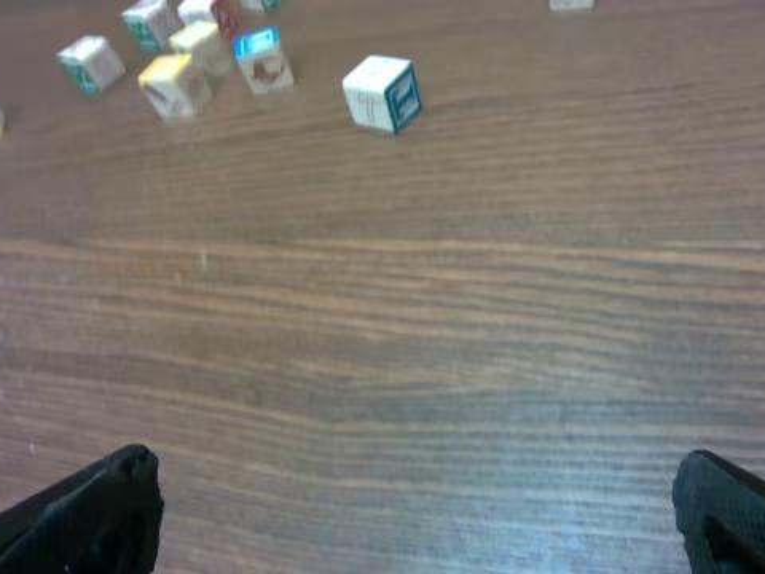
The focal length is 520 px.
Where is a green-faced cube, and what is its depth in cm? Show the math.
Pixel: (91, 62)
Opposite edges: (73, 78), (111, 49)
Size in pixels = sqrt((111 - 73)^2 + (78 - 49)^2) = 48 px
True size ≈ 3.8 cm
Depth = focal length * true size / size in pixels = 520 * 3.8 / 48 = 41.2 cm
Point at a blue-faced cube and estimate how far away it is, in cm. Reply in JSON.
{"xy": [381, 86], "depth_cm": 28.3}
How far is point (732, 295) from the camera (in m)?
0.192
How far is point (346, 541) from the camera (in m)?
0.164
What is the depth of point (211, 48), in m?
0.381
